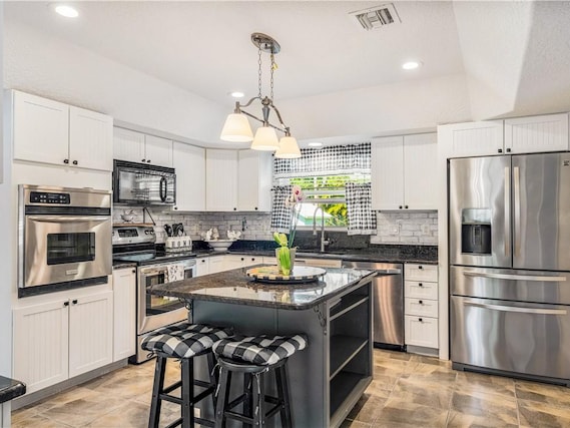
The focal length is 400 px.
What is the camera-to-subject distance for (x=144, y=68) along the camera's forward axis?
3.69m

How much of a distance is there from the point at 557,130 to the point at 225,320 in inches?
124

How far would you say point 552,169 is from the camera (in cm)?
319

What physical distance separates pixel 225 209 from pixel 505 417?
376 cm

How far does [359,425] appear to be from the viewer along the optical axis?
8.55ft

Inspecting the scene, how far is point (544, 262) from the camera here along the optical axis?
10.5 feet

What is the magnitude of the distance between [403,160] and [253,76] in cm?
185

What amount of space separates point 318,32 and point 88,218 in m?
2.32

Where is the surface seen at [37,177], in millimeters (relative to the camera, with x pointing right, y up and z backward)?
(-1849, 270, -3030)

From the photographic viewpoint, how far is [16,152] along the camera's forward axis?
2873 mm

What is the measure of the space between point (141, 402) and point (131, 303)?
101 cm

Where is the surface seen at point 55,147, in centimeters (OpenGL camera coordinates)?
(-178, 51, -314)

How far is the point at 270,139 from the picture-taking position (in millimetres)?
2586

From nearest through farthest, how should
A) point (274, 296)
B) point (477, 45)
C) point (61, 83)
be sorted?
point (274, 296), point (477, 45), point (61, 83)

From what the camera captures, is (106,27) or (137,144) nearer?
(106,27)

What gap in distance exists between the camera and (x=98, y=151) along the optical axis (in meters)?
3.49

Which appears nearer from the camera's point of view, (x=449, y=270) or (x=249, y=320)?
(x=249, y=320)

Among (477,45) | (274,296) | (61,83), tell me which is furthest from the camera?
(61,83)

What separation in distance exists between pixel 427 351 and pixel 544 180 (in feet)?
6.38

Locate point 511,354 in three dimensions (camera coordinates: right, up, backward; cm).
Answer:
(192, -119, -331)

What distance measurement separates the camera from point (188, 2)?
2554mm

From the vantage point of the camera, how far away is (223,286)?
8.04ft
